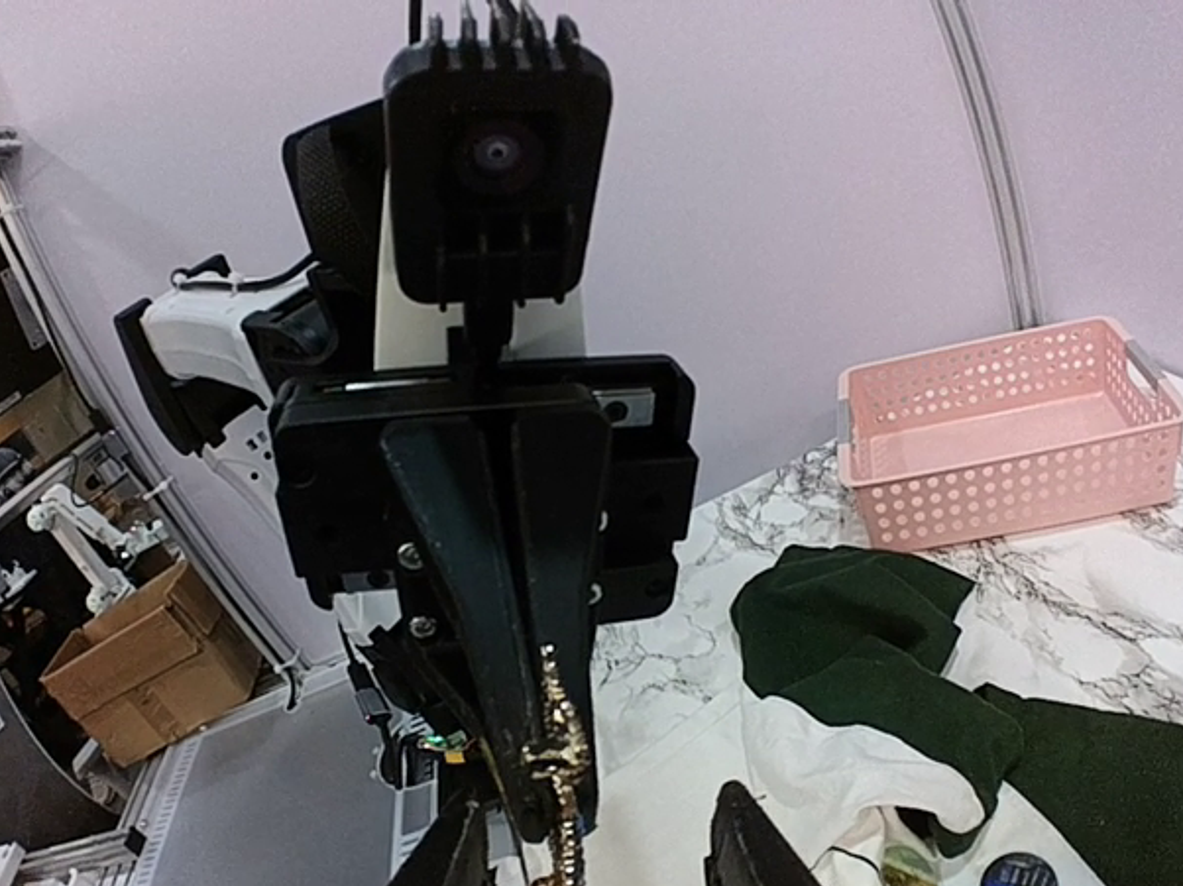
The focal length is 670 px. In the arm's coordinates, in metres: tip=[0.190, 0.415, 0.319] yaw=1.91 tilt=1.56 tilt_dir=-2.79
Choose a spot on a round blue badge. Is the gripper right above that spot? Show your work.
Round blue badge: at (1016, 885)
Going straight down, the gripper lands at: (596, 814)
Gap right in the image: about 0.113 m
Gap up in the image: about 0.070 m (as if seen from straight overhead; perspective puts the point's pixel below the landing spot)
Image right, in the arm's axes = (cos(yaw), sin(yaw)) = (cos(1.91), sin(1.91)) = (-0.333, 0.943)
Image up, in the arm's axes = (-sin(yaw), cos(yaw)) = (-0.943, -0.333)
Move = gap right * image right + gap up * image up = 0.113 * (-0.333, 0.943) + 0.070 * (-0.943, -0.333) = (-0.104, 0.083) m
Goal = tip + move = (0.190, 0.415) + (-0.104, 0.083) = (0.086, 0.498) m
Length of the move = sqrt((-0.104)^2 + 0.083^2) = 0.133 m
Lined up (within 0.02 m)? 0.133 >= 0.02, so no
